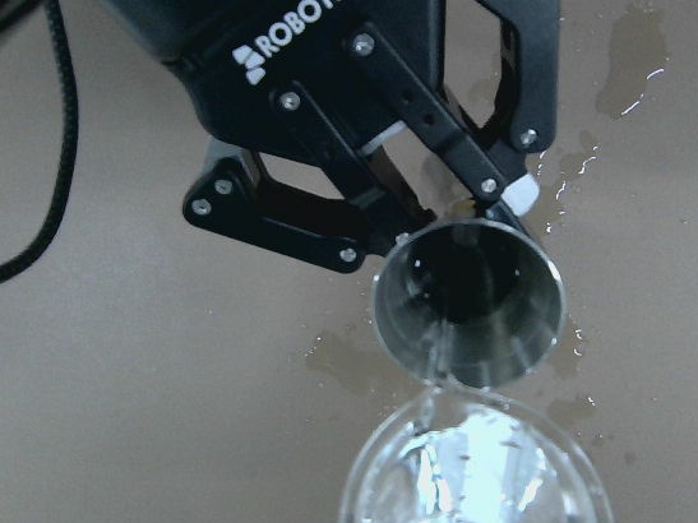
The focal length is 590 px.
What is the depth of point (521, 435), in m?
0.38
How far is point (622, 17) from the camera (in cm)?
32.3
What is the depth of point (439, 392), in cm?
38.3
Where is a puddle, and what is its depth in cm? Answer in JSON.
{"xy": [639, 55], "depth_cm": 32.6}
